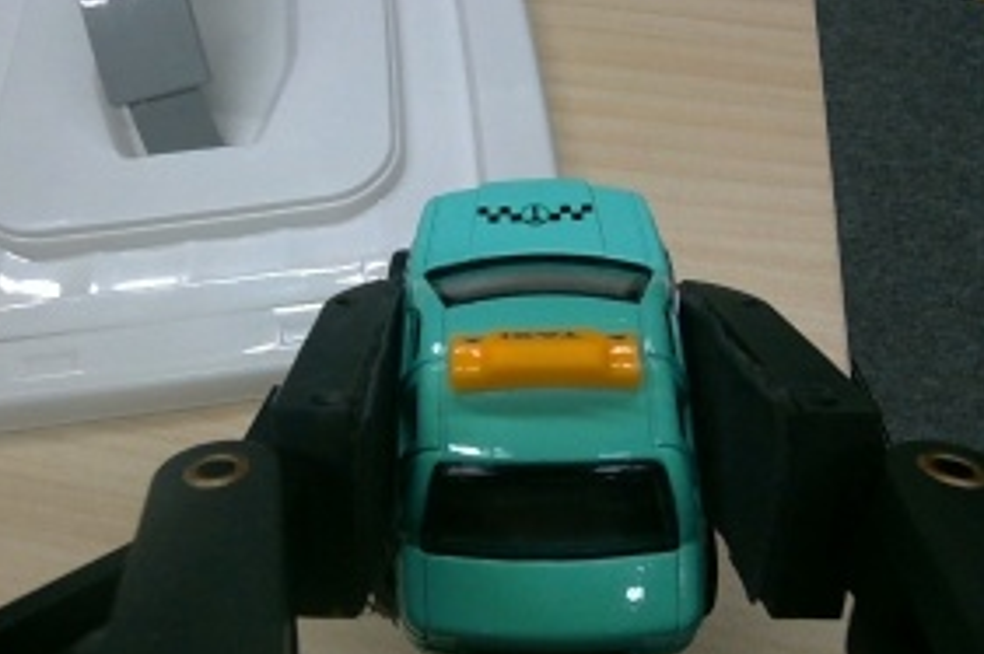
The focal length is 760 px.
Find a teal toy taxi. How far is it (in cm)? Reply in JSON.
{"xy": [541, 435], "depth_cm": 8.2}
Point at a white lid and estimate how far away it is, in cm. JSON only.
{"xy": [169, 166], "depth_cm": 17.6}
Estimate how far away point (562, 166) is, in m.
0.186
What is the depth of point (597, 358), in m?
0.082
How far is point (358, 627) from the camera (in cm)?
13.5
